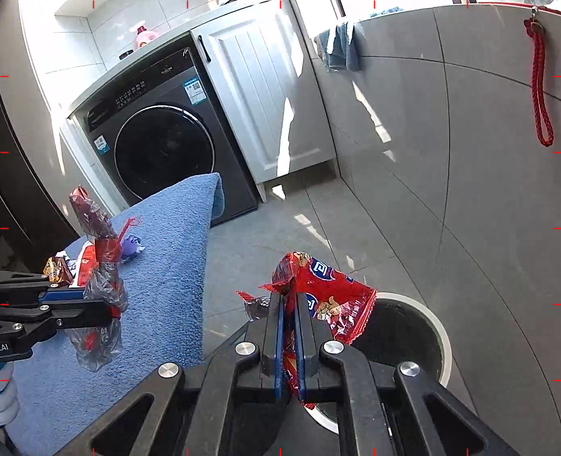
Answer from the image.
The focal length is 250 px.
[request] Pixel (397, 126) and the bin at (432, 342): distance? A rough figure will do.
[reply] 423 millimeters
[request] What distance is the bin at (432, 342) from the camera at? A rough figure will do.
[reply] 318 millimeters
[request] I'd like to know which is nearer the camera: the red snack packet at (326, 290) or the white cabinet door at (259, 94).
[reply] The red snack packet
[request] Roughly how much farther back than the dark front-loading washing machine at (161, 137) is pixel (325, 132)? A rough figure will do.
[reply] 138 millimeters
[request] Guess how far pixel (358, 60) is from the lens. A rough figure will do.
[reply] 460 millimeters
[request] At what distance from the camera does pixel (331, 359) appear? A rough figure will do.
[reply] 72 millimeters
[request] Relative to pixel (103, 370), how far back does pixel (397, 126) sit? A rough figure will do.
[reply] 256 millimeters
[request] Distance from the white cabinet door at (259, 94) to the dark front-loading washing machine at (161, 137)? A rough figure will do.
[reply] 435 millimeters
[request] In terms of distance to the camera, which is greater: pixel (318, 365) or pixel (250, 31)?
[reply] Pixel (250, 31)
